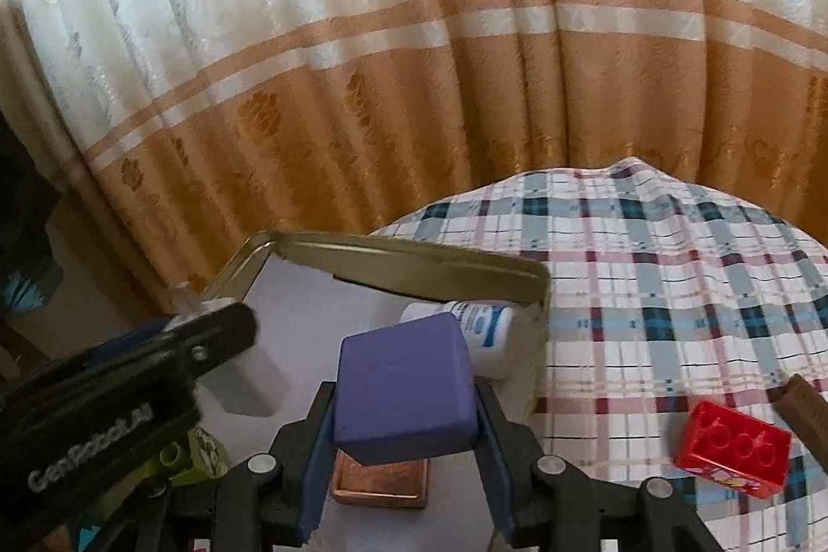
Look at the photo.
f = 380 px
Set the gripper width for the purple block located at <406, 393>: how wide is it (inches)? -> About 1.5in.
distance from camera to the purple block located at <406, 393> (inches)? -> About 3.9in.
